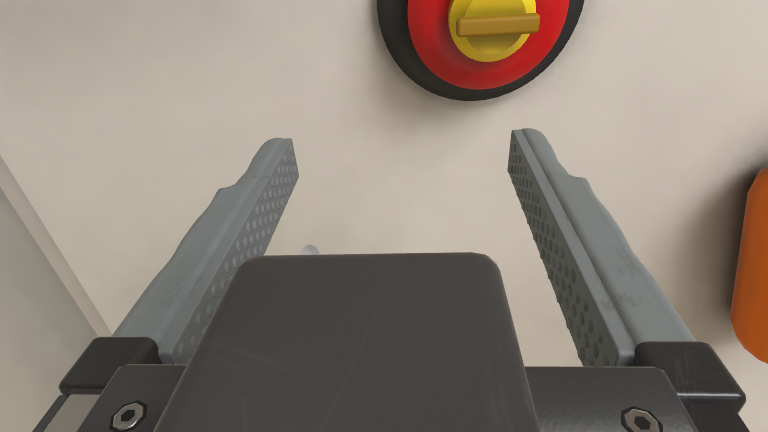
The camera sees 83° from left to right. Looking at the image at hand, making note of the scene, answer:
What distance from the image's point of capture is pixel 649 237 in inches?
13.54

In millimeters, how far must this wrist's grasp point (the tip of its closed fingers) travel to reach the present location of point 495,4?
88

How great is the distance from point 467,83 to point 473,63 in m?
0.013

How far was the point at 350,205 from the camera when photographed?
13.46 inches

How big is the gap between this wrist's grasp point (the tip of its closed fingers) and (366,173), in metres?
0.159

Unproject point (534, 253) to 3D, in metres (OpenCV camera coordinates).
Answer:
(0.124, 0.031, 0.359)

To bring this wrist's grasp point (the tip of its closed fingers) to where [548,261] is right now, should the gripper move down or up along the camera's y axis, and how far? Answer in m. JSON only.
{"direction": "down", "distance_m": 0.036}

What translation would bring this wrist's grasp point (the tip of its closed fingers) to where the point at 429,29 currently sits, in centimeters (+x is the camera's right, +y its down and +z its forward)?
(1.7, -7.0, 5.3)

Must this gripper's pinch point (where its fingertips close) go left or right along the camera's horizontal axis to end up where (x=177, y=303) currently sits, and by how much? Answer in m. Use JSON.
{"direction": "left", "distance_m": 0.050}

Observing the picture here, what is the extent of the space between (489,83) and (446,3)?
0.048m

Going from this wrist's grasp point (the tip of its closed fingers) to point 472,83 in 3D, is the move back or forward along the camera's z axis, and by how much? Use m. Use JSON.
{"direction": "forward", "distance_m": 0.071}

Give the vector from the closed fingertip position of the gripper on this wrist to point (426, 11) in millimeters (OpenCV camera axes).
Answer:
(15, -77, 49)

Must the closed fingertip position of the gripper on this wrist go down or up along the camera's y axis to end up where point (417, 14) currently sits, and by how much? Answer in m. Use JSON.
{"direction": "up", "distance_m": 0.077}

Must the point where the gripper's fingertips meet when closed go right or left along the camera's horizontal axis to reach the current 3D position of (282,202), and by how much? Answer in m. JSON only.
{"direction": "left", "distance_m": 0.041}

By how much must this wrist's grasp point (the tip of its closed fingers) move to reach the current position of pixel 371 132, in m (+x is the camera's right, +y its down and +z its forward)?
(-0.015, -0.035, 0.139)

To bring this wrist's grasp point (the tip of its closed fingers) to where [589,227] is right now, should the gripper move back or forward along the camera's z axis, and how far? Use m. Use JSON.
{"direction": "back", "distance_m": 0.062}

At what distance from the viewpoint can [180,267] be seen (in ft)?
0.337

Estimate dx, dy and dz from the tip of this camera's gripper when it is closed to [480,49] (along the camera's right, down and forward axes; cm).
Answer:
(3.9, -5.5, 4.0)

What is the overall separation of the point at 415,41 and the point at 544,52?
0.067m

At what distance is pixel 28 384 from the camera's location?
0.482m
